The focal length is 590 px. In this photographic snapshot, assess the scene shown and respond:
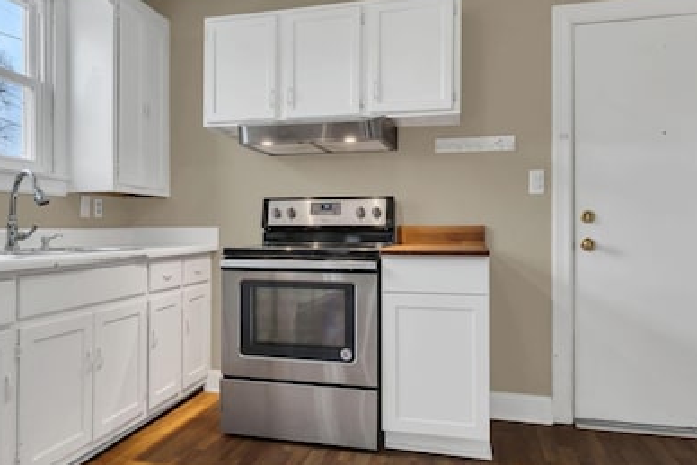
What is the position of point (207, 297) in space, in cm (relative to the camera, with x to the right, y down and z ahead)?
(-85, 38, 343)

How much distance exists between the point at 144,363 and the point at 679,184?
271 cm

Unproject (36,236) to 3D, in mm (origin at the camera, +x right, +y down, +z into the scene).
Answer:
(-1555, 18, 2780)

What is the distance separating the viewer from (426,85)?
2.86 meters

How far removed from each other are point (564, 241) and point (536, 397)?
82cm

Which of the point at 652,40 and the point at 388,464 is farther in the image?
the point at 652,40

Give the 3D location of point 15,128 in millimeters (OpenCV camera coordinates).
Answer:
(-1645, -514, 2733)

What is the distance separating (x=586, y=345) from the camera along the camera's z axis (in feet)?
10.2

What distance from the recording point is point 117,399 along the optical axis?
248 cm

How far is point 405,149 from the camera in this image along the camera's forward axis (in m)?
3.25

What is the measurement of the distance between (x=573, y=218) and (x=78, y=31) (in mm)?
2773

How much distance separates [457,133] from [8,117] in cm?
228

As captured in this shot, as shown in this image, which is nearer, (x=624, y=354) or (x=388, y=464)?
(x=388, y=464)

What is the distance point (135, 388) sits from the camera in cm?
262

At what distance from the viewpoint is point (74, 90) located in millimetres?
3009

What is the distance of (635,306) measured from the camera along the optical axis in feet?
9.96

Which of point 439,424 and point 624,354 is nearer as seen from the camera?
point 439,424

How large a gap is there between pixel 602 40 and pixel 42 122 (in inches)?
113

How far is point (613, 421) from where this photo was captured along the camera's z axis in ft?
10.0

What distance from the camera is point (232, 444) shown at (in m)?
2.65

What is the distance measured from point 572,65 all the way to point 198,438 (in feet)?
8.54
